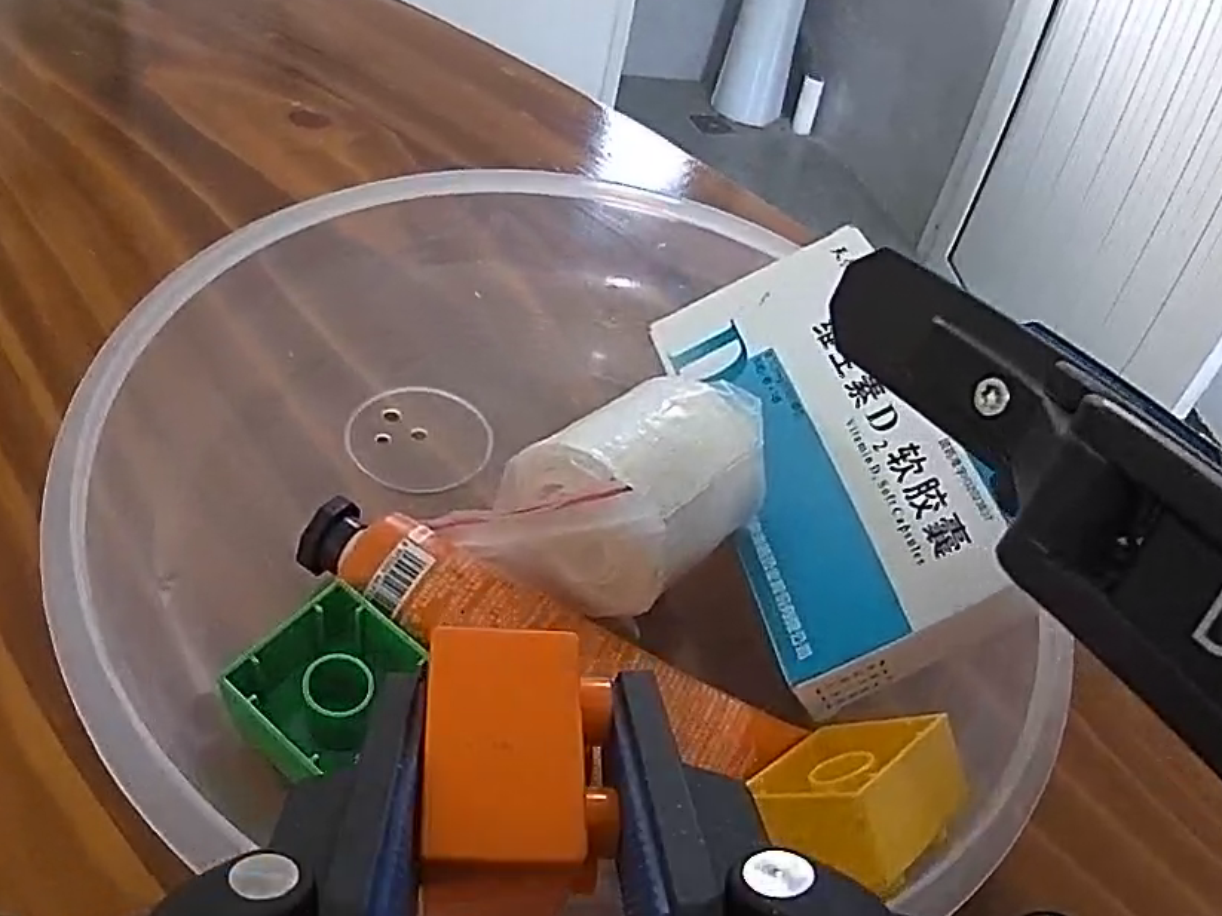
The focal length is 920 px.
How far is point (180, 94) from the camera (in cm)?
34.3
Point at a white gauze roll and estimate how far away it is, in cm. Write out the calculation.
Position in the image: (683, 444)
Edges: (592, 412), (711, 551)
Apparent size = sqrt((711 - 592)^2 + (551 - 412)^2) = 183 px
Actual size ≈ 3.5 cm
Distance from the camera = focal length * actual size / apparent size = 920 * 3.5 / 183 = 17.6 cm
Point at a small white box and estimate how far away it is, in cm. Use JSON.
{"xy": [864, 551], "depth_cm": 17.6}
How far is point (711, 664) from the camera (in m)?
0.190
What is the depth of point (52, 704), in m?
0.168
